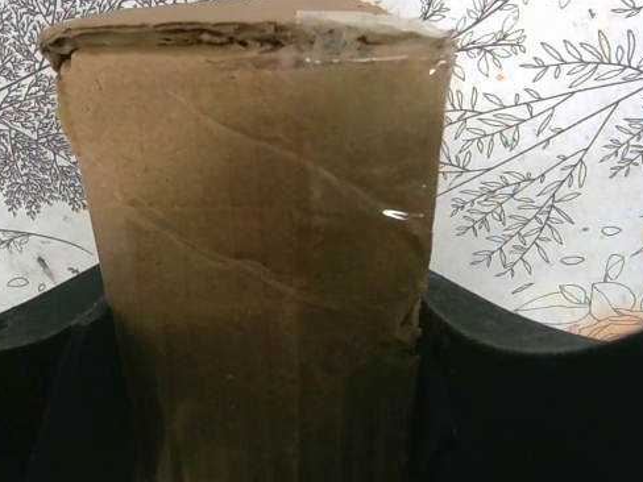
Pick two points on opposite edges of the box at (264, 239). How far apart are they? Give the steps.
True size ~ 5.1 cm
Endpoints: (96, 239), (430, 239)
Size in the image = 430 - 96 = 334 px
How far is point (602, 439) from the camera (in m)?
0.042
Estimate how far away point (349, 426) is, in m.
0.086
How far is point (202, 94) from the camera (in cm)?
6.7
